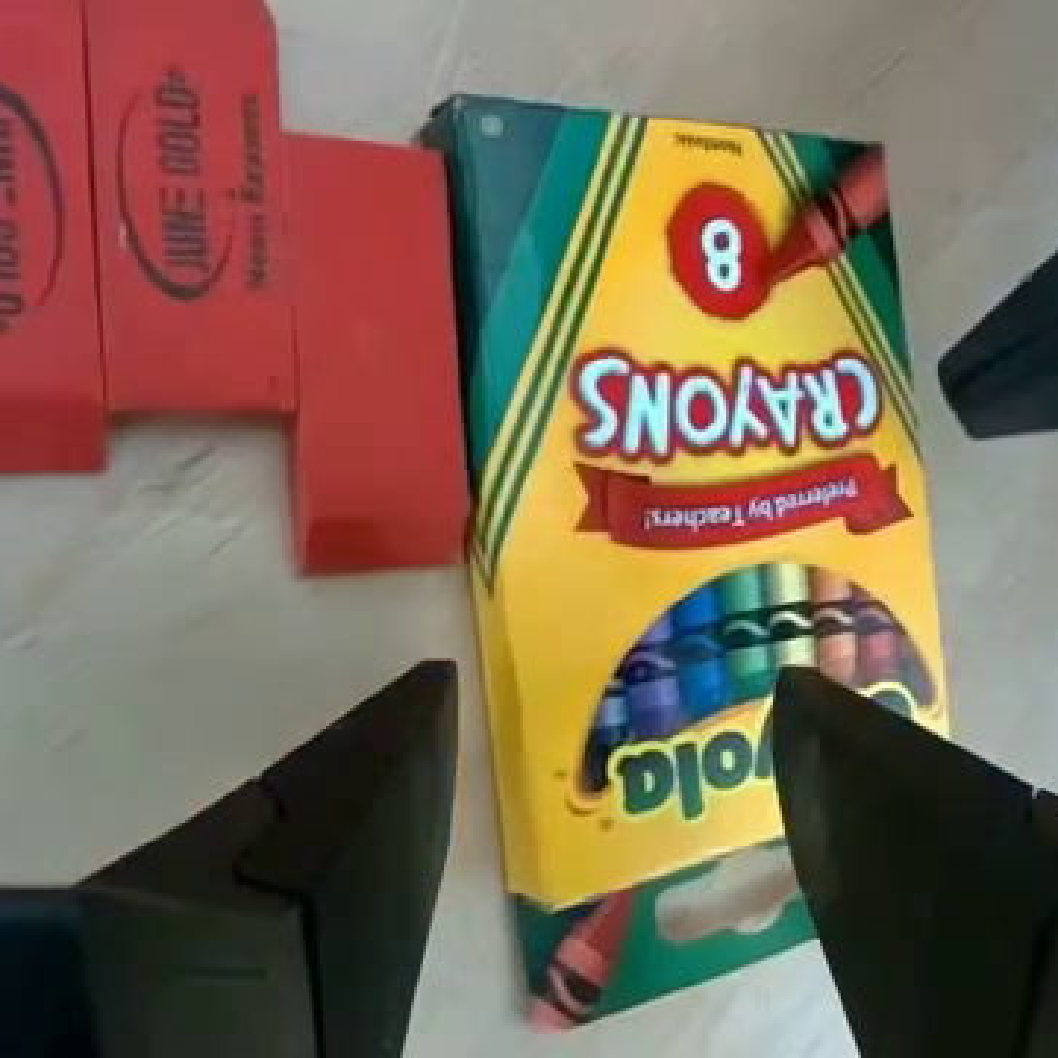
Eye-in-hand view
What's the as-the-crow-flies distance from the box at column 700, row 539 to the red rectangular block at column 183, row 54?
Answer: 80 millimetres
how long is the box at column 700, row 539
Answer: 110 millimetres
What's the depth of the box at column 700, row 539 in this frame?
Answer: 120 millimetres
